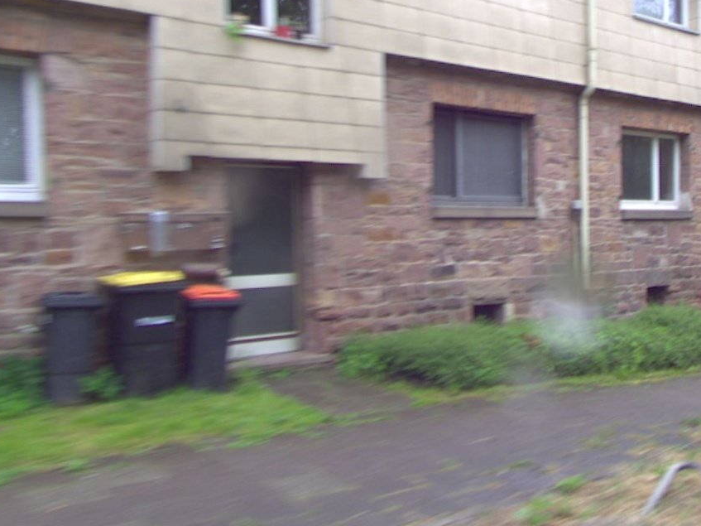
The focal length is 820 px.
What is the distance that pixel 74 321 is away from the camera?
699 cm

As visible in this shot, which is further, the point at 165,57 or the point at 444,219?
the point at 444,219

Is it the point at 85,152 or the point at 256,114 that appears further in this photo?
the point at 256,114

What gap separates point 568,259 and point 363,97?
3915mm

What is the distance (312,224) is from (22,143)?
282 centimetres

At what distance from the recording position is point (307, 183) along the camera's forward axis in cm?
895

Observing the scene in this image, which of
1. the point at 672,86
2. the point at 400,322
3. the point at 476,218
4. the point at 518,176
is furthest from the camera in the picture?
the point at 672,86

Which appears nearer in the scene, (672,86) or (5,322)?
(5,322)

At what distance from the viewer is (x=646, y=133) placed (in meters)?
12.3

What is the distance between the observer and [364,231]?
9111mm

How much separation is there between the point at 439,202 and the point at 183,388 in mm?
3972

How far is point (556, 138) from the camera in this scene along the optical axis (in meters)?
10.8

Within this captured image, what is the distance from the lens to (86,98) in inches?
295

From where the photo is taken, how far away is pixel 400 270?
9.41 metres

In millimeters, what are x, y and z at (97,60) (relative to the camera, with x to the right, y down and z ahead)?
(-2195, -1710, 7572)

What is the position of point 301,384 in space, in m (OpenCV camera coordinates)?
(-0.45, 1.12, 8.01)

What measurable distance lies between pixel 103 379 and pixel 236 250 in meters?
1.91

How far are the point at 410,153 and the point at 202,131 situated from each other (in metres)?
2.60

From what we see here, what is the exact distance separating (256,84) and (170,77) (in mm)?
848

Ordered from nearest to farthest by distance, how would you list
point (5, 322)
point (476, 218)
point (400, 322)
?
point (5, 322)
point (400, 322)
point (476, 218)

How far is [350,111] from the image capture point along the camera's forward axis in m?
8.77

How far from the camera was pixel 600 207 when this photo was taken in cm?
1136

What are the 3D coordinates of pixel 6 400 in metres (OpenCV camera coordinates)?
(-2.62, 1.02, 6.75)
